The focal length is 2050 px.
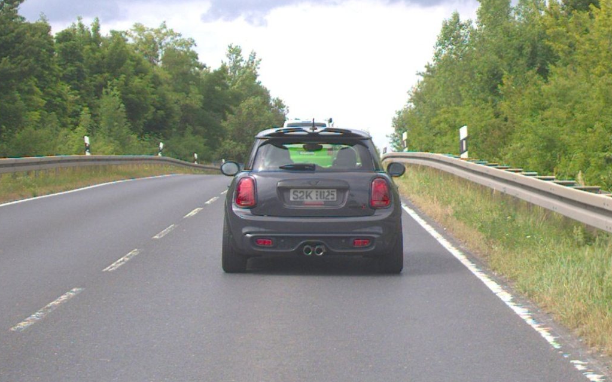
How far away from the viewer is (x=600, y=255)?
19.1 meters

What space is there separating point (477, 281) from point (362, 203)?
127 cm

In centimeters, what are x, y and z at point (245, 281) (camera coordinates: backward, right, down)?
(-1877, -55, 83)

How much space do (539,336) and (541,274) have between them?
14.5 feet

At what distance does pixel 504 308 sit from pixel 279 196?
333 centimetres

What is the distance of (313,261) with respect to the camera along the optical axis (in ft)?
62.6

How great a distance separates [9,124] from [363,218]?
49.2 meters

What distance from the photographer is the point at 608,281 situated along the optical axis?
52.2 feet

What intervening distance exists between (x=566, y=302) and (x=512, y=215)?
10931 millimetres

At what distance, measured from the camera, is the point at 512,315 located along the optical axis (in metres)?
15.4

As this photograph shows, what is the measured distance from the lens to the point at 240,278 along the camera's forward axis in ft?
63.4

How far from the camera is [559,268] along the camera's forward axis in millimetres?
18318

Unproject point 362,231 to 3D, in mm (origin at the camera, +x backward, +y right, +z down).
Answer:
(-18714, 512, 364)

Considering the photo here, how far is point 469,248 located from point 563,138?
60.6ft

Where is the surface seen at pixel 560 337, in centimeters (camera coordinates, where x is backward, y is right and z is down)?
(-1393, 172, 99)

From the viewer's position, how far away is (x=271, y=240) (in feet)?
61.5

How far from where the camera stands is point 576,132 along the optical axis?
4154 cm

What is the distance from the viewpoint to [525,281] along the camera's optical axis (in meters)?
18.7
